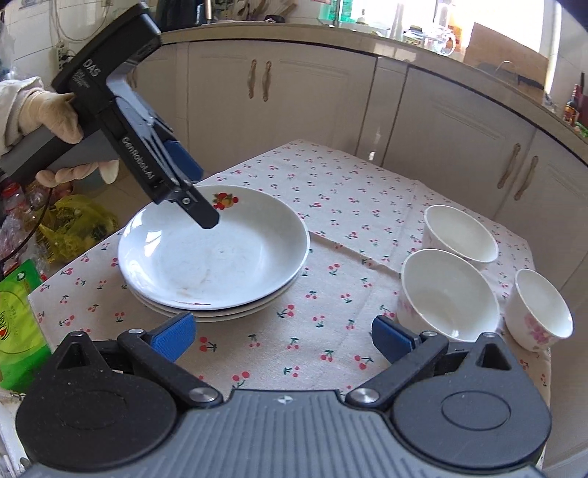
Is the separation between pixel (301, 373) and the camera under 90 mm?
nope

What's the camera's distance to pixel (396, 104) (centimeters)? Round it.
61 cm

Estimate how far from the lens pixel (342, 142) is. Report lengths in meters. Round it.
0.77 m

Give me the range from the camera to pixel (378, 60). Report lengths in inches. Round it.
22 in

